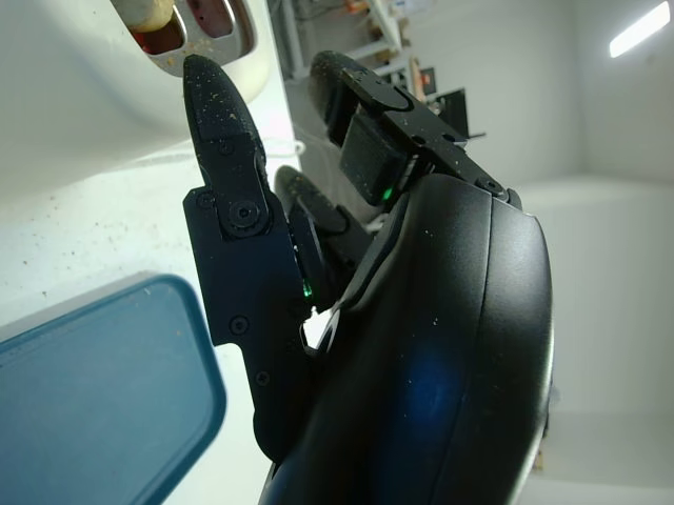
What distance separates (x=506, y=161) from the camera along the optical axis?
130.32 inches

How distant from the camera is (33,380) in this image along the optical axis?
188 millimetres

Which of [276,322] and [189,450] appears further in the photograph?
[189,450]

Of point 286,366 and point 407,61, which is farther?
point 407,61

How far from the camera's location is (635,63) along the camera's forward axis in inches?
94.88

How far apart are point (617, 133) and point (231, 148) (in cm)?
395.9

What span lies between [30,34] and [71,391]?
21.7cm

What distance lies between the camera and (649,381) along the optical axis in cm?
269.4

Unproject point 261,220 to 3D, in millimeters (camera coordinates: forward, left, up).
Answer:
(74, 15, 6)

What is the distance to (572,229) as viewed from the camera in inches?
101.41

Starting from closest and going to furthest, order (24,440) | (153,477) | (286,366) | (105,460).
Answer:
(286,366)
(24,440)
(105,460)
(153,477)

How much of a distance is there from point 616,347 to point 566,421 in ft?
2.77

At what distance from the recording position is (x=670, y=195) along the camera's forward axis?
2.35 m

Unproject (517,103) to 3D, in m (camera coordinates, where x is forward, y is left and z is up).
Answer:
(3.121, -1.907, 1.424)

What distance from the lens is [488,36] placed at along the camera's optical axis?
2983 mm

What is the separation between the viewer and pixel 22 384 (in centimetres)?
18.2

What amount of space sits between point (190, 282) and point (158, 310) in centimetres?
4.3

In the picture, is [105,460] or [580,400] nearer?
[105,460]

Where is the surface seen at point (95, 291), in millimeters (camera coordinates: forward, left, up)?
(227, 166, -32)

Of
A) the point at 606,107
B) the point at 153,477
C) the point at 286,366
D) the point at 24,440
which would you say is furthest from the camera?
the point at 606,107

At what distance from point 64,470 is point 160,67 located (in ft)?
0.83

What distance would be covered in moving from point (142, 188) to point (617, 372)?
3.87m

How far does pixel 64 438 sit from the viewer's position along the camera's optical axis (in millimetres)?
201
